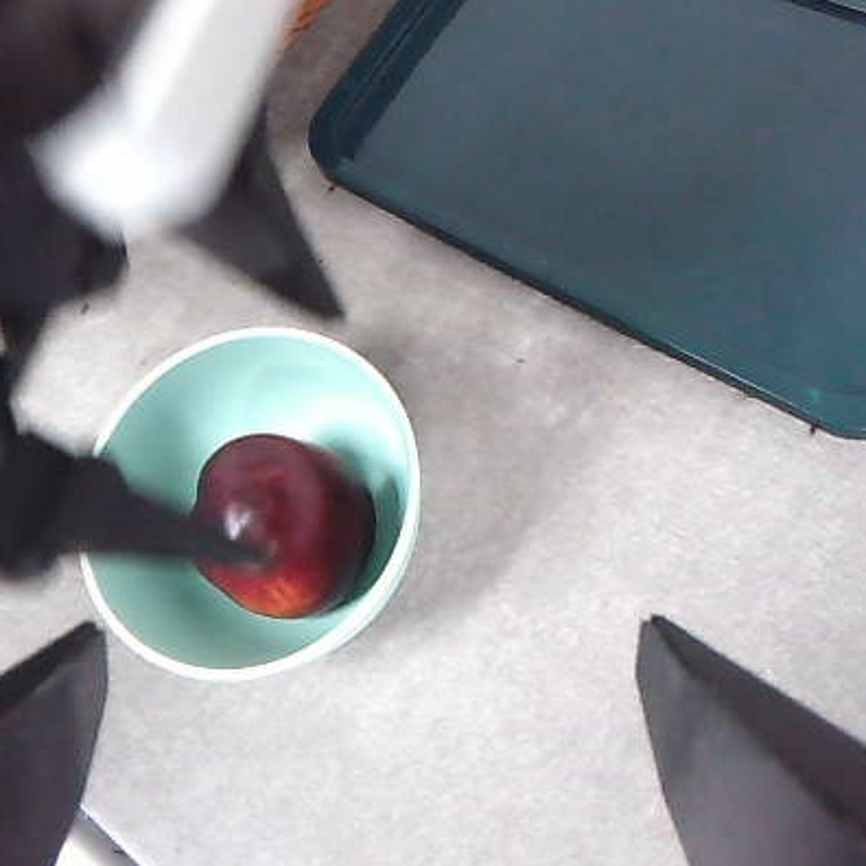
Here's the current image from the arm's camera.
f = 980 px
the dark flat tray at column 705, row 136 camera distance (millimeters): 380
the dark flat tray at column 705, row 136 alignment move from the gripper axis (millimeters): 128 to the right, 34 up
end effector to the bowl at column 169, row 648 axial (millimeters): 153
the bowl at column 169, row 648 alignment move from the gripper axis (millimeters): 63 to the left, 105 down
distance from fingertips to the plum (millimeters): 191
